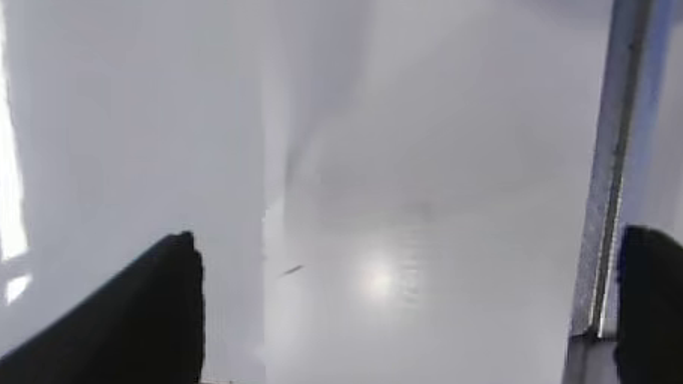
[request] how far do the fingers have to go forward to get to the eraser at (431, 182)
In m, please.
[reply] 0.020 meters
